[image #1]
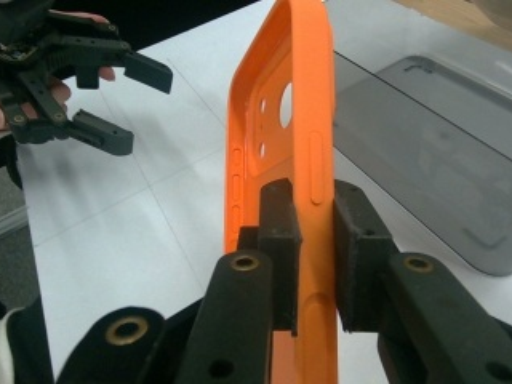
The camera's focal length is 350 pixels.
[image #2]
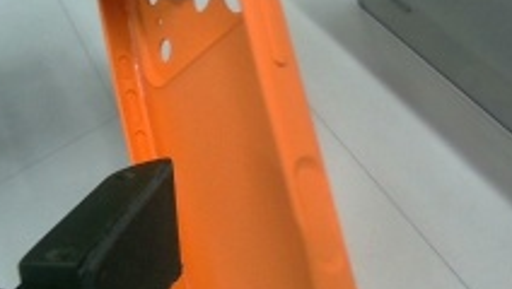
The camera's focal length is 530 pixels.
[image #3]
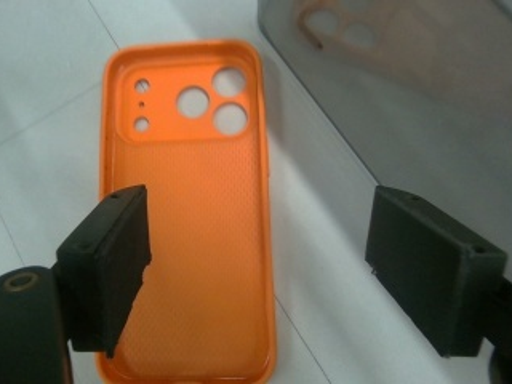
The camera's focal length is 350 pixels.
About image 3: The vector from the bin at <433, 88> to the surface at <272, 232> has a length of 10 cm.
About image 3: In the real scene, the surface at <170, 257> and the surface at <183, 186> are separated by 3 cm, point to point.
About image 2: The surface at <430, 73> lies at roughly 28 cm from the camera.
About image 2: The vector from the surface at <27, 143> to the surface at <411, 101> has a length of 23 cm.
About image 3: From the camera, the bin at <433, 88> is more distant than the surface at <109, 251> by 10 cm.
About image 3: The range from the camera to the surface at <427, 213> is 9 cm.
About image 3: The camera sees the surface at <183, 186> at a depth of 16 cm.
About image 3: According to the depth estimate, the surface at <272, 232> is 16 cm from the camera.
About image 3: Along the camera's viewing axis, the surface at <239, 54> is 17 cm out.
